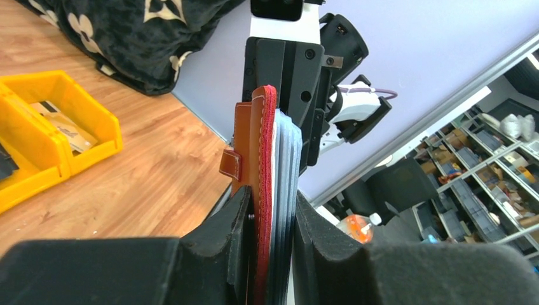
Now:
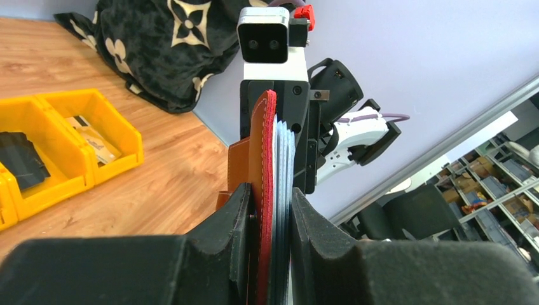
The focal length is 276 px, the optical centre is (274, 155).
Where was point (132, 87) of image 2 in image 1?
[103, 68]
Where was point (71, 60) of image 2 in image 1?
[30, 39]
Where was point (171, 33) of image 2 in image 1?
[142, 7]
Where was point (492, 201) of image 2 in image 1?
[466, 170]
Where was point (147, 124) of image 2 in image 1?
[123, 108]
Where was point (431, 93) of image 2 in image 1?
[416, 66]
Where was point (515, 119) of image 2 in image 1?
[489, 91]
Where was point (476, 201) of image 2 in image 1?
[451, 172]
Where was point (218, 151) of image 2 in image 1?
[202, 133]
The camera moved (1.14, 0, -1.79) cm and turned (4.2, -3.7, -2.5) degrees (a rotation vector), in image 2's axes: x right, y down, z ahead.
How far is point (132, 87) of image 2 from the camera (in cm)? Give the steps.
In image 1: (103, 68)
Lens distortion: small
Without the rotation = (103, 68) rotated by (-4.2, 3.7, 2.5) degrees = (133, 86)
Shift in x = 133 − 132 = 1 px, too small to triangulate
Estimated depth ≈ 75.4 cm
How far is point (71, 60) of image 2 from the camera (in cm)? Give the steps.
In image 1: (30, 39)
Lens distortion: small
Without the rotation = (30, 39) rotated by (-4.2, 3.7, 2.5) degrees = (70, 58)
Shift in y = 58 − 60 = -2 px, too small to triangulate
Estimated depth ≈ 68.3 cm
